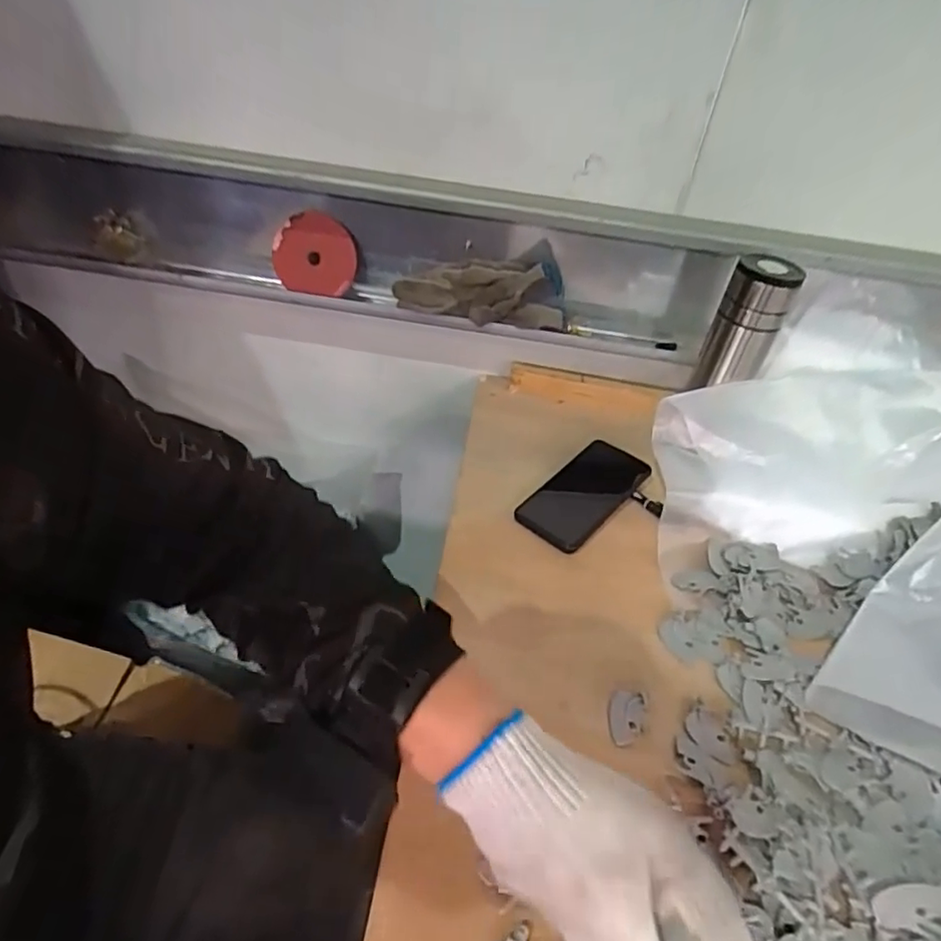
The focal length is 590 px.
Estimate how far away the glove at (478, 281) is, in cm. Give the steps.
Opposite edges: (397, 305), (558, 266)
Real span ≈ 20.1 cm
Apparent span = √((558 − 397)² + (305 − 266)²) = 166 px
Depth = focal length × real span / apparent span = 590 × 20.1 / 166 = 71.4 cm
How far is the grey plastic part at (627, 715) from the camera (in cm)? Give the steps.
Opposite edges: (626, 690), (626, 747)
Real span ≈ 4.4 cm
Apparent span = 747 − 690 = 57 px
Depth = focal length × real span / apparent span = 590 × 4.4 / 57 = 45.5 cm
